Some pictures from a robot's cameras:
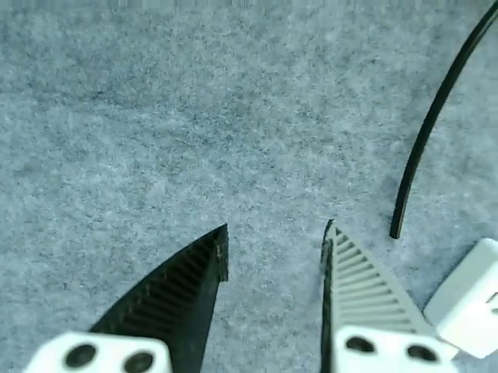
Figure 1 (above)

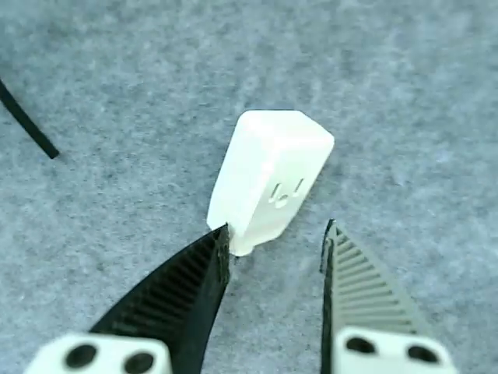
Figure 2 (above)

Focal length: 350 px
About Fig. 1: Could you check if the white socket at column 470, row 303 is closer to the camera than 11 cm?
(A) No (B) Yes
A
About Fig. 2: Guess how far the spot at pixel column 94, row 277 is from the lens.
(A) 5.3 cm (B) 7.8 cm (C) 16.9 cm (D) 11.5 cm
C
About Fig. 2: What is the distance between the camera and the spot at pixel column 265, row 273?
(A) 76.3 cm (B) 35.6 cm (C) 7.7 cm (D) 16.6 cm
D
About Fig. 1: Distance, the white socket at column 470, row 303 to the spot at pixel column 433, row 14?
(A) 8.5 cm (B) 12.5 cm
B
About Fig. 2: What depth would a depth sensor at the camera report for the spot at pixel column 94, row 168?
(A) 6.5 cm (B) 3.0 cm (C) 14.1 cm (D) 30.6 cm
C
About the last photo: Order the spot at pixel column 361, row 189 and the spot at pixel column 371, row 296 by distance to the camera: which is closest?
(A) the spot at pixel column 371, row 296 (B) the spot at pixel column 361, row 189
A
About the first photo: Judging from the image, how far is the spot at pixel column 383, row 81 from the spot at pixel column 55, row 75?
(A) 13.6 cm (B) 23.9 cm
A
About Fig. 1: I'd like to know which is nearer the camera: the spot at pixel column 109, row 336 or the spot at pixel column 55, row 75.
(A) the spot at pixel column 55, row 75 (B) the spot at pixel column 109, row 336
B
